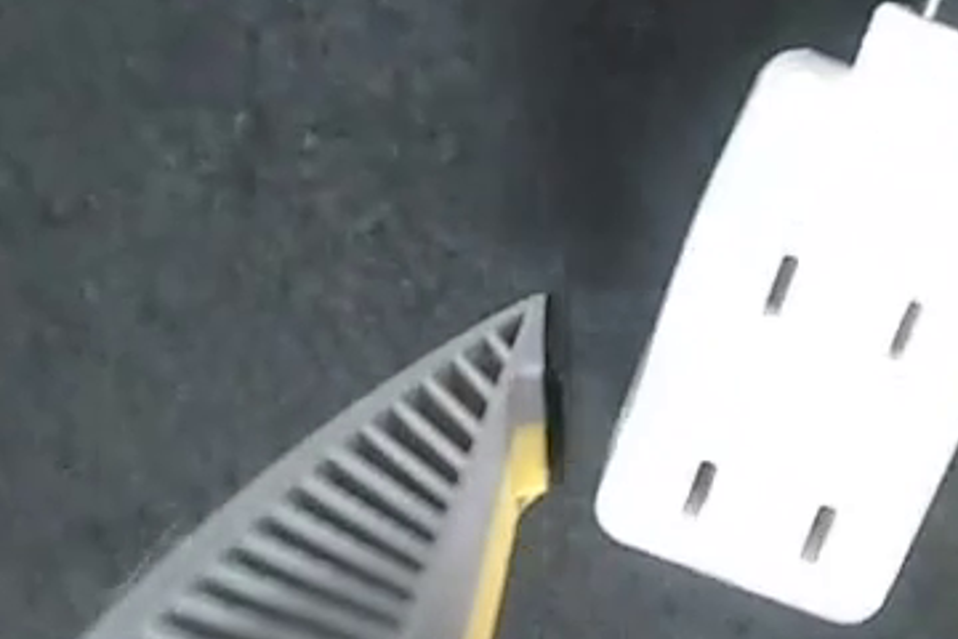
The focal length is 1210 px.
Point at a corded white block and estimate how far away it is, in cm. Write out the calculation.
Pixel: (871, 216)
Endpoints: (735, 585), (942, 26)
Span in the image = √((942 − 735)² + (585 − 26)²) = 596 px
True span ≈ 5.7 cm
Distance = focal length × true span / span in the image = 1210 × 5.7 / 596 = 11.6 cm
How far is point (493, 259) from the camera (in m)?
0.13
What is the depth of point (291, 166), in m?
0.13
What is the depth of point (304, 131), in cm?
13.1
